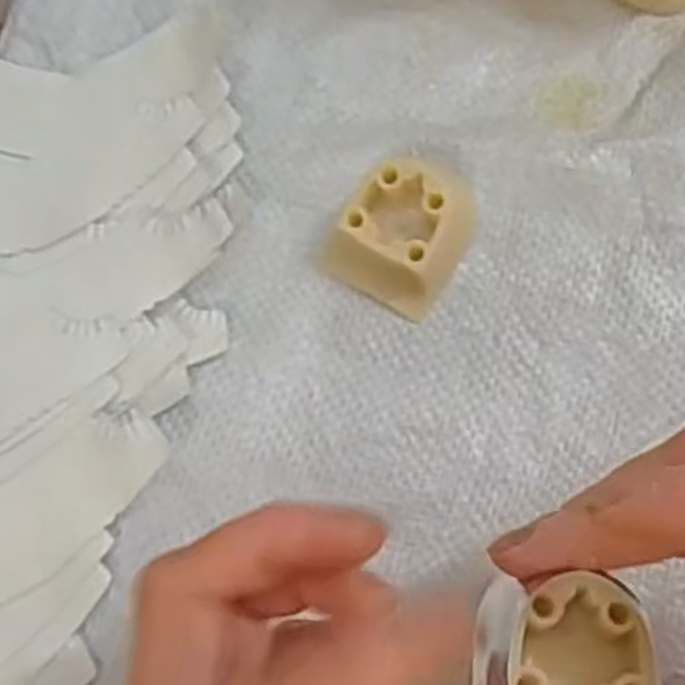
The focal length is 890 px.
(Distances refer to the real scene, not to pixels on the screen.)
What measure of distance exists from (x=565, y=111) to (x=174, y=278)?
5.27 inches

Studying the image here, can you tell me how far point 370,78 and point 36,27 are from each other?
11.2 centimetres

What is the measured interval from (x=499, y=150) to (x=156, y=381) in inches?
5.00

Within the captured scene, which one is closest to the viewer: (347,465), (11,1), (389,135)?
(347,465)

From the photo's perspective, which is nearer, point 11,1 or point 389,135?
point 389,135

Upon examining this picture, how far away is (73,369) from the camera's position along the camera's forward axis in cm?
28.1

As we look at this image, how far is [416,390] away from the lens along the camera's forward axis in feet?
0.89

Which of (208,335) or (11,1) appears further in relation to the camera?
(11,1)

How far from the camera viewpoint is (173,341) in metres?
0.28

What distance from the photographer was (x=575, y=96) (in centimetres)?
28.8

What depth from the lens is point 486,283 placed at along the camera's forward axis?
10.95 inches

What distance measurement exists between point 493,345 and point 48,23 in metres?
0.18

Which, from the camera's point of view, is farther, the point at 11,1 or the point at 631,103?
the point at 11,1

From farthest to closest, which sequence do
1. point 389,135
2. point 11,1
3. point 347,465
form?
1. point 11,1
2. point 389,135
3. point 347,465

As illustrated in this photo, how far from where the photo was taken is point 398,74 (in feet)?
0.98

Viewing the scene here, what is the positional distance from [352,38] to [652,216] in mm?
115

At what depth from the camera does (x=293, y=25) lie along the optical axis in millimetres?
310

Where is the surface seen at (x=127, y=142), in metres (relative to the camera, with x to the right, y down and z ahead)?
(-0.066, -0.062, 0.303)

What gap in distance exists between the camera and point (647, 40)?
0.29m

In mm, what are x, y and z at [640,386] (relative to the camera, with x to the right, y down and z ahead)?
(90, 13, 259)

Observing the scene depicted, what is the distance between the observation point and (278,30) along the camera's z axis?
30.9cm

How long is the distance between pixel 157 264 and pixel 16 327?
45 millimetres

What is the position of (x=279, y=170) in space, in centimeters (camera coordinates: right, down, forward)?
(-1.8, -5.4, 29.9)
